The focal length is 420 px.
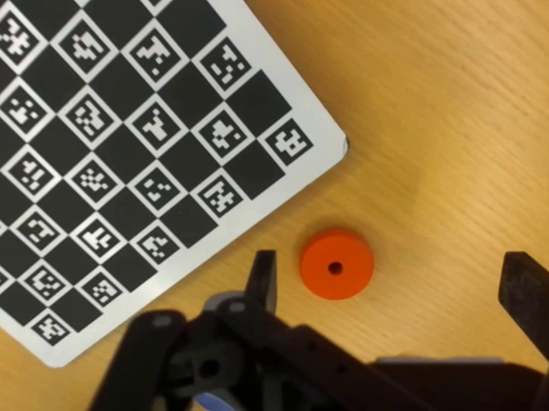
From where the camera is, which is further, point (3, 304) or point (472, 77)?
point (3, 304)

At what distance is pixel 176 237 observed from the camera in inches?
7.89

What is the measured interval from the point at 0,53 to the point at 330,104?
13.7 cm

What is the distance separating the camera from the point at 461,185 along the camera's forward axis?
197mm

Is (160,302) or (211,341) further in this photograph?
(160,302)

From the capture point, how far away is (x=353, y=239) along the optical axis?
0.200 metres

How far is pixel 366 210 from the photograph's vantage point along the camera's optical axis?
204 millimetres

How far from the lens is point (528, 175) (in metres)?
0.193

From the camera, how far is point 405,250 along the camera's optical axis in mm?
210

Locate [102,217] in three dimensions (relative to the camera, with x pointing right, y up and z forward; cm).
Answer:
(-7.9, -0.5, 20.1)

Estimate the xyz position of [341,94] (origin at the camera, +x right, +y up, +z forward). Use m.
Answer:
(0.030, 0.050, 0.189)

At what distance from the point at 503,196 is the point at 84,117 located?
0.641 feet

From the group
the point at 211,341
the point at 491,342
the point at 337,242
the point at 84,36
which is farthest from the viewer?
the point at 491,342

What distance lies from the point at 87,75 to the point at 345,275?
0.471 ft

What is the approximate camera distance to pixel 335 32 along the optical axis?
181mm

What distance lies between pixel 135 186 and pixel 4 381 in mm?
151

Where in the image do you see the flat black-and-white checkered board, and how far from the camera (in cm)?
(143,154), 18.8 cm

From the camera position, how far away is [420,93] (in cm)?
18.6
